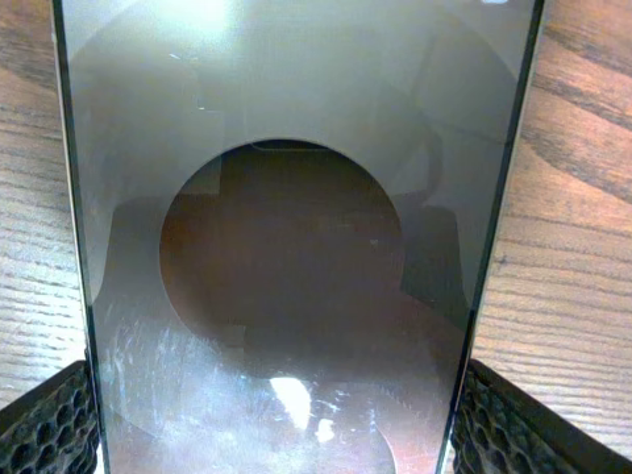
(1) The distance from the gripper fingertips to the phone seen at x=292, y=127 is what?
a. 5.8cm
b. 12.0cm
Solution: a
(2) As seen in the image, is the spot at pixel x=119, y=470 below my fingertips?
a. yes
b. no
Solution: a
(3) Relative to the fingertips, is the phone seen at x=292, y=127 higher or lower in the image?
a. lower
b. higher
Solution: b
